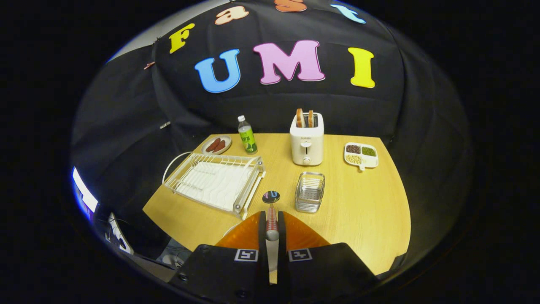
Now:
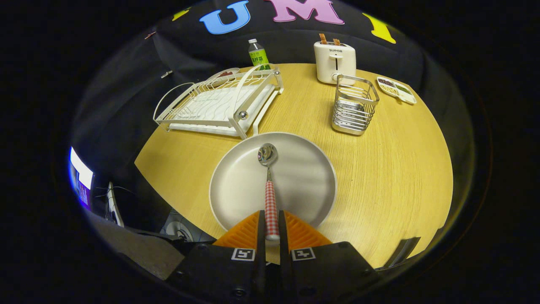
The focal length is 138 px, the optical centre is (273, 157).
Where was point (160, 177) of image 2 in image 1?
[175, 232]
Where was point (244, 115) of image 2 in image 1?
[239, 207]
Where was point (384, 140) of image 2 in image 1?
[333, 214]
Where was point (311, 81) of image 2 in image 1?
[287, 161]
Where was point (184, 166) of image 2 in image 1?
[196, 229]
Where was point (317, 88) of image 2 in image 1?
[291, 169]
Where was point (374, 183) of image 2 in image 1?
hidden
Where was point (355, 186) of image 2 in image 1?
hidden
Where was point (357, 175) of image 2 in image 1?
hidden
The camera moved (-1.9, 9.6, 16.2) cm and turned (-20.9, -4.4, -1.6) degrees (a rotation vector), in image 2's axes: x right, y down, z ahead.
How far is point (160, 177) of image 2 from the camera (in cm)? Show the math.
In image 1: (175, 232)
Lens distortion: too large to triangulate
Depth by eye: about 29.2 cm
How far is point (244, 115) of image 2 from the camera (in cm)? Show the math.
In image 1: (239, 207)
Lens distortion: too large to triangulate
Depth by eye: about 21.4 cm
